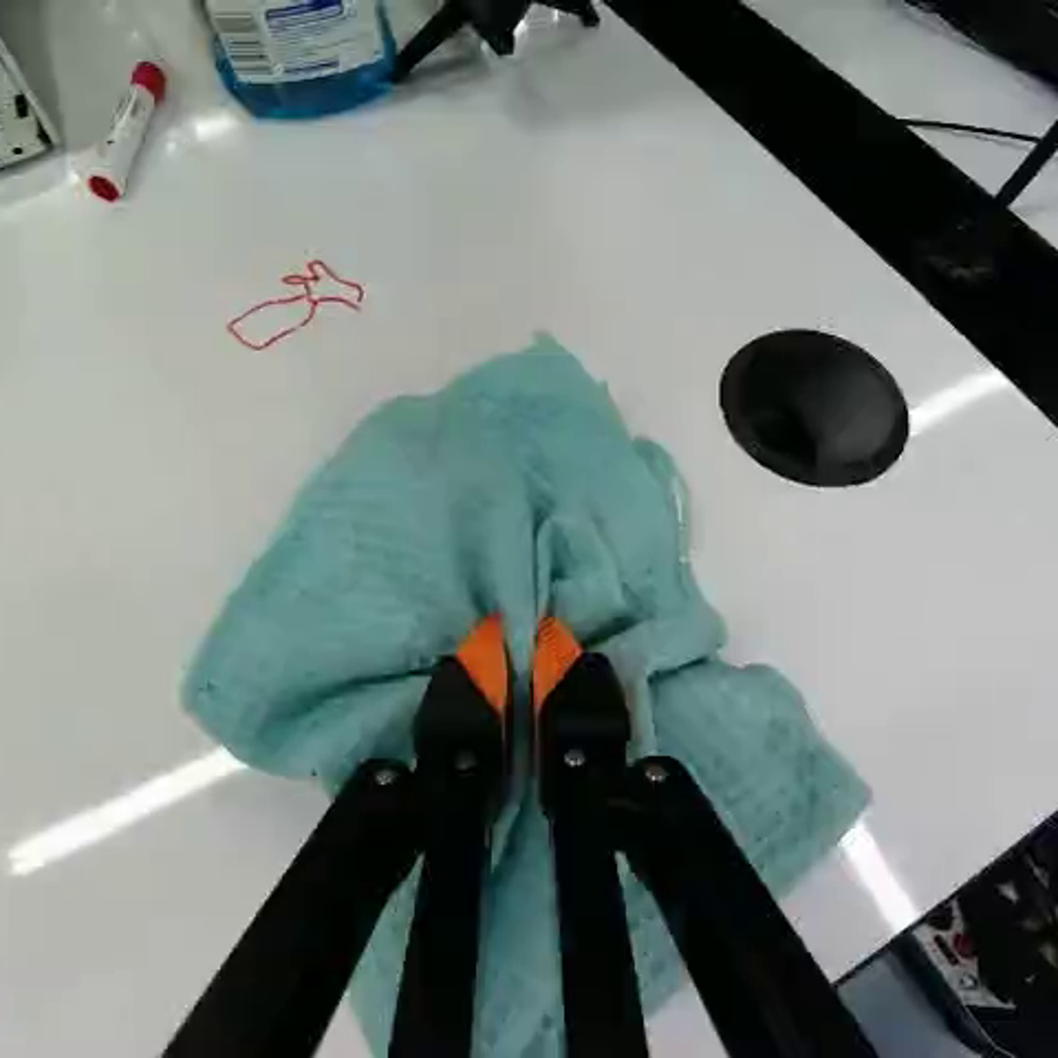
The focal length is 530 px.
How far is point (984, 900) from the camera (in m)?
0.697
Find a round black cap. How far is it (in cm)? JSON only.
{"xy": [816, 411], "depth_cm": 25.2}
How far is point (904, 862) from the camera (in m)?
0.186
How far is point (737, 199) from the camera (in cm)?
30.8
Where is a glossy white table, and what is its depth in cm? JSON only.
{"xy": [18, 554], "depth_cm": 22.8}
